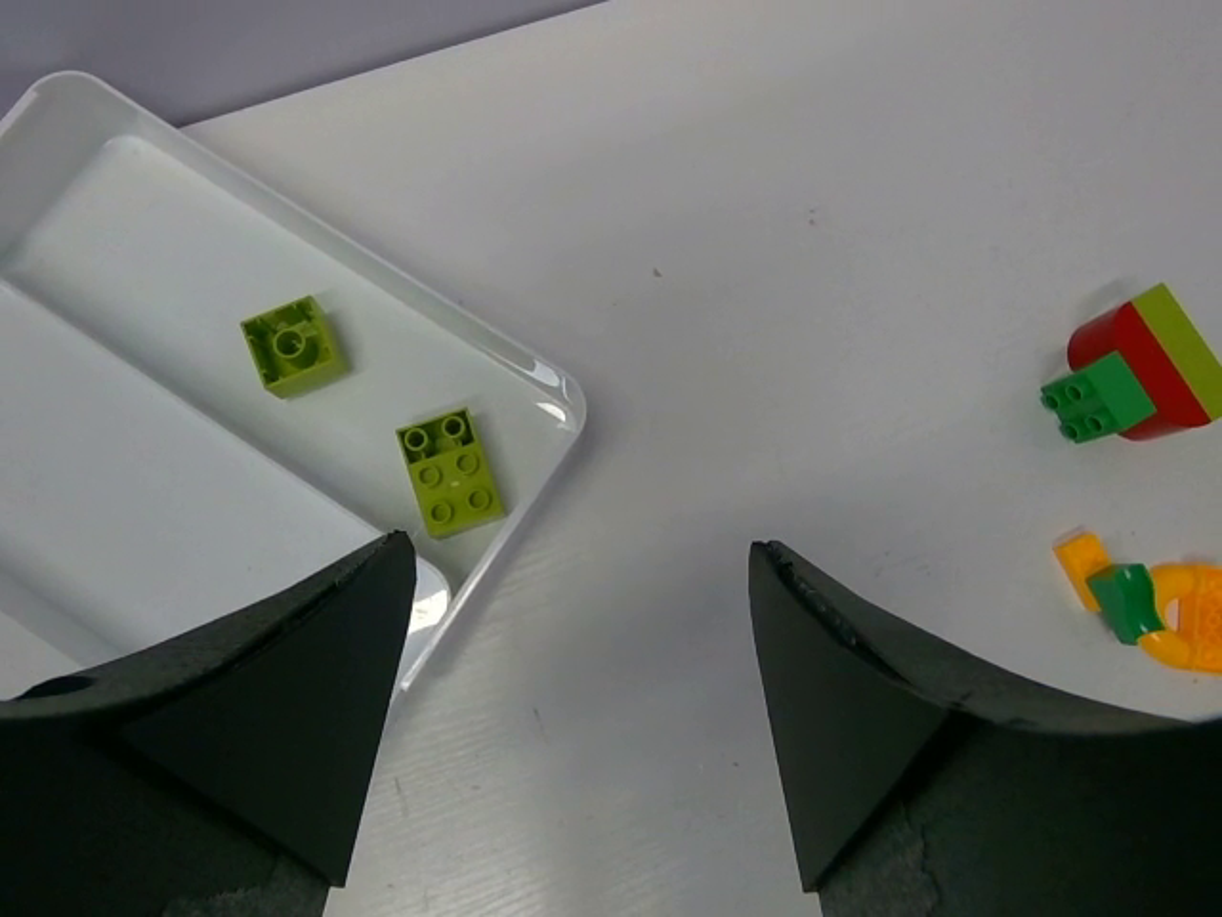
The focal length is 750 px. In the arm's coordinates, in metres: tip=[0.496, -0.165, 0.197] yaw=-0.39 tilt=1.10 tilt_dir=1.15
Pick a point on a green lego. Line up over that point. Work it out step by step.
Green lego: at (443, 453)
Going straight down, the gripper lands at: (577, 592)
Error right in the picture ~ -0.057 m
Error up in the picture ~ 0.057 m
Picture right, in the arm's axes = (cos(yaw), sin(yaw)) = (cos(-0.39), sin(-0.39)) = (0.925, -0.380)
Picture up, in the arm's axes = (-sin(yaw), cos(yaw)) = (0.380, 0.925)
Move = error right * picture right + error up * picture up = -0.057 * (0.925, -0.380) + 0.057 * (0.380, 0.925) = (-0.031, 0.074) m
New position = tip + move = (0.496, -0.165) + (-0.031, 0.074) = (0.465, -0.091) m
Length of the move = sqrt((-0.031)**2 + 0.074**2) = 0.080 m
Lined up to begin with (within 0.02 m)? 0.080 >= 0.02, so no
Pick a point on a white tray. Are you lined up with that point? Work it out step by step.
White tray: at (172, 491)
Going straight down, the gripper lands at: (577, 592)
Error right in the picture ~ -0.175 m
Error up in the picture ~ 0.041 m
Picture right, in the arm's axes = (cos(yaw), sin(yaw)) = (cos(-0.39), sin(-0.39)) = (0.925, -0.380)
Picture up, in the arm's axes = (-sin(yaw), cos(yaw)) = (0.380, 0.925)
Move = error right * picture right + error up * picture up = -0.175 * (0.925, -0.380) + 0.041 * (0.380, 0.925) = (-0.146, 0.104) m
New position = tip + move = (0.496, -0.165) + (-0.146, 0.104) = (0.350, -0.061) m
Length of the move = sqrt((-0.146)**2 + 0.104**2) = 0.179 m
Lined up (within 0.02 m)? 0.179 >= 0.02, so no
